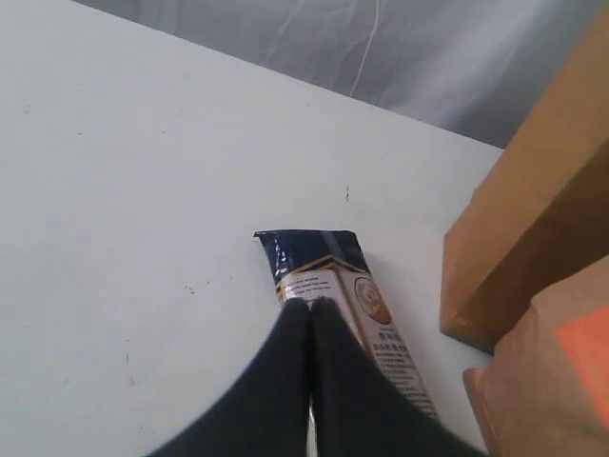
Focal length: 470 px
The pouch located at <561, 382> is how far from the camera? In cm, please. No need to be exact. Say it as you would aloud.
twenty-nine centimetres
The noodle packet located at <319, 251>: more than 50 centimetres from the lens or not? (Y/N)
N
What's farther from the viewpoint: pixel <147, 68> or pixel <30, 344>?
pixel <147, 68>
